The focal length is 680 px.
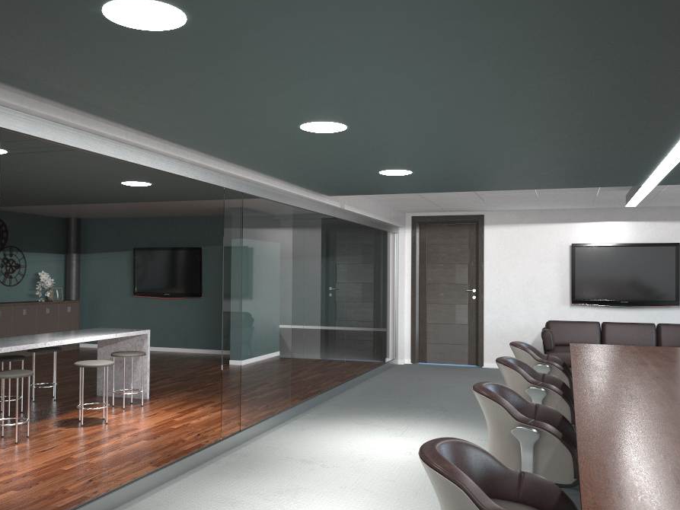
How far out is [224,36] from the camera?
221 centimetres

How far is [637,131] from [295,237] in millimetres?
3206

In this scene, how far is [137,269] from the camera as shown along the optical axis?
11197mm

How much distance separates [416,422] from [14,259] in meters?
7.52

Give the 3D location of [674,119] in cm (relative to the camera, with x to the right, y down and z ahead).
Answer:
(163, -66, 331)

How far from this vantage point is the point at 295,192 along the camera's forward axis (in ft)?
19.2

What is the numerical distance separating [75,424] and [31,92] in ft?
11.5

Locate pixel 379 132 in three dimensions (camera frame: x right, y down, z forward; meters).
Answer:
(0.21, -0.66, 3.66)

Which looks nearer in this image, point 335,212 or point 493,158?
point 493,158

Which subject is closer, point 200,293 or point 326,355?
point 326,355

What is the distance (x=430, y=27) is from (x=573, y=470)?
1.85 metres

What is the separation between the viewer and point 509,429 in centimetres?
290

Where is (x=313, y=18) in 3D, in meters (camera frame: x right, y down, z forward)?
(-0.08, -0.72, 2.05)

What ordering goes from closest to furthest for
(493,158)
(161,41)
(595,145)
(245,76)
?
(161,41)
(245,76)
(595,145)
(493,158)

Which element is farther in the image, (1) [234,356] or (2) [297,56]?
(1) [234,356]

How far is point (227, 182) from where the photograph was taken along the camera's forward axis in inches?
189

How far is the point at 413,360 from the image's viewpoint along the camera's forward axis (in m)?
9.77

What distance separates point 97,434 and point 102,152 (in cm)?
270

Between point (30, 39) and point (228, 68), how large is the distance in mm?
680

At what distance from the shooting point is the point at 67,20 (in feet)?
6.81

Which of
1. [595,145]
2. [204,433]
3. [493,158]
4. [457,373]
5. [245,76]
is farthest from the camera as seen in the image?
[457,373]

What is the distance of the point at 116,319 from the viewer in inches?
449

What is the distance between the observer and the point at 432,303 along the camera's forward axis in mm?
9776
